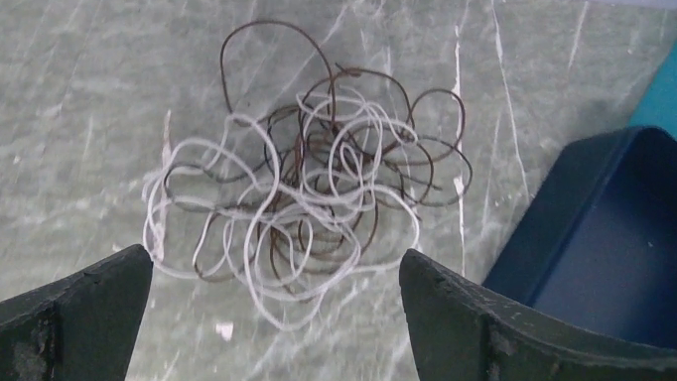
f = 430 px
1. Camera view: the navy tray near <606, 260> left or right of the gripper?
a) right b) left
a
2. In the direction the gripper is pointing, how far off is the navy tray near <606, 260>?
a) 158 mm b) 104 mm c) 68 mm d) 45 mm
b
